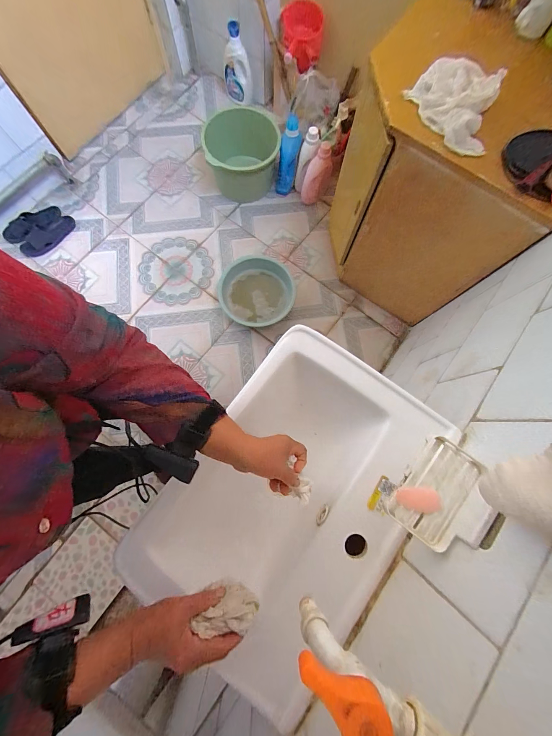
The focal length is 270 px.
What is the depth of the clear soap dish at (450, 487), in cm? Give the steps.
Edge pixels: (404, 482), (491, 538)
True span: about 13.3 cm
Span in pixels = sqrt((491 - 404)^2 + (538 - 482)^2) = 103 px
Distance = focal length * true span / span in pixels = 270 * 13.3 / 103 = 34.9 cm
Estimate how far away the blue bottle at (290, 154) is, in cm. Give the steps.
Edge pixels: (295, 114), (282, 195)
True span: about 40.7 cm
Span in pixels = sqrt((295 - 282)^2 + (195 - 114)^2) = 82 px
Distance = focal length * true span / span in pixels = 270 * 40.7 / 82 = 134.0 cm
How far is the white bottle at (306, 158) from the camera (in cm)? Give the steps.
Edge pixels: (317, 127), (295, 189)
True span: about 32.9 cm
Span in pixels = sqrt((317 - 295)^2 + (189 - 127)^2) = 66 px
Distance = focal length * true span / span in pixels = 270 * 32.9 / 66 = 134.6 cm
